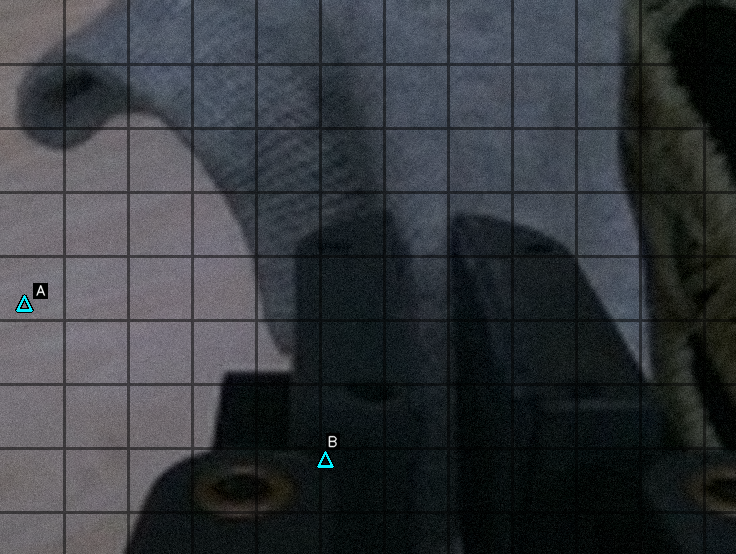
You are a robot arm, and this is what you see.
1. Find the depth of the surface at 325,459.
About 8.4 cm
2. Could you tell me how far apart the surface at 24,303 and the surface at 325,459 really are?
About 21.9 cm
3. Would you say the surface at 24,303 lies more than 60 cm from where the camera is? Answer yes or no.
No
